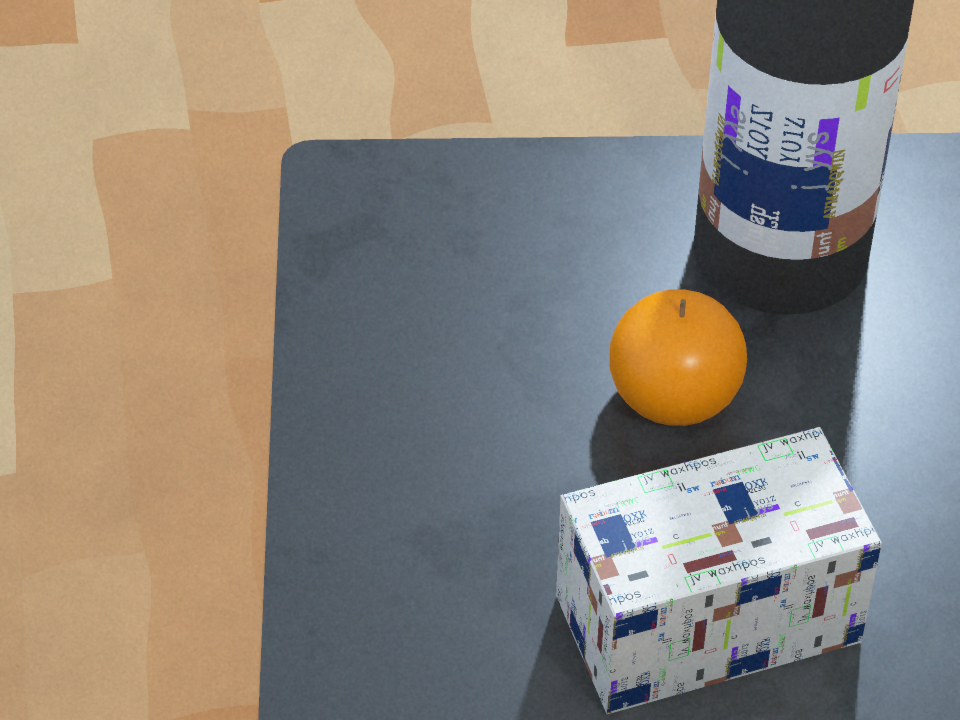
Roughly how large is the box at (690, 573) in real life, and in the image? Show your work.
Physical size ≈ 14.4 cm
Edge pixels: (562, 610), (870, 523)
Size in the image = sqrt((870 - 562)^2 + (610 - 523)^2) = 320 px
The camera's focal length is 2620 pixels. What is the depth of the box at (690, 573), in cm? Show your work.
Depth = focal length * physical size / size in the image = 2620 * 14.4 / 320 = 117.9 cm
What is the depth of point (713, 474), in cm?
112.2
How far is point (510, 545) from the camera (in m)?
1.191
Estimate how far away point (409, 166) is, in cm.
134.7
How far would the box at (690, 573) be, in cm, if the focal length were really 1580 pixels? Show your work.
Depth = focal length * physical size / size in the image = 1580 * 14.4 / 320 = 71.1 cm
